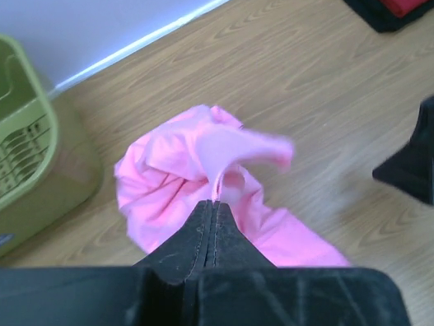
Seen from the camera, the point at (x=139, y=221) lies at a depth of 507mm.
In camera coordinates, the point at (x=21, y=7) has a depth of 507mm.
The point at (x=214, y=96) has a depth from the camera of 583mm.
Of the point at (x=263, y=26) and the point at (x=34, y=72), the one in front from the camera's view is the point at (x=34, y=72).
